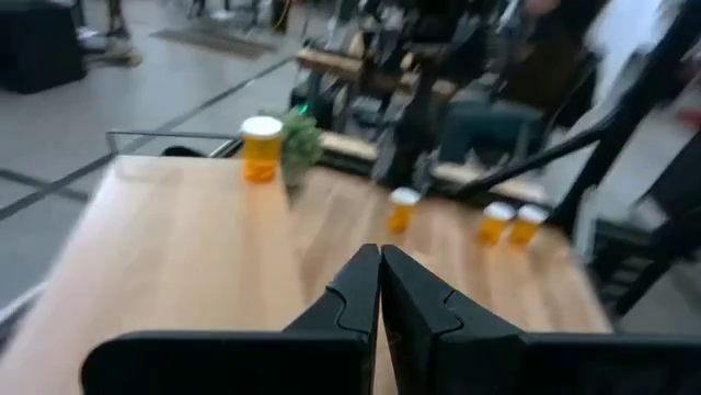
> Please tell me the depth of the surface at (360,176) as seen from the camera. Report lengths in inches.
31.2 inches
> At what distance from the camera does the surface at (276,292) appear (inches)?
12.2 inches
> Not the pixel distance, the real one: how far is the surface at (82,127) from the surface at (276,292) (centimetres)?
281.9 centimetres
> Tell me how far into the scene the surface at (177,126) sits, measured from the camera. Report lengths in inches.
104.3 inches
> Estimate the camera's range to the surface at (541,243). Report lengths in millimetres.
701 millimetres
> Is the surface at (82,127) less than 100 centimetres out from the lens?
nope
